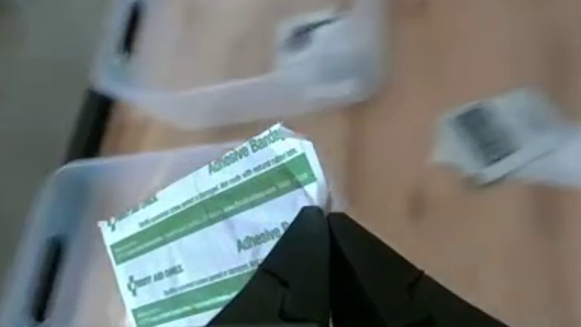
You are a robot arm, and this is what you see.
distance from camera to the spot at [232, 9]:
0.429m
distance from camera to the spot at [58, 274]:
0.341m
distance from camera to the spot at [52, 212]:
0.324m
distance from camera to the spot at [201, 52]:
0.426m
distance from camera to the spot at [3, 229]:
1.693m
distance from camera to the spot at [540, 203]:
0.257m
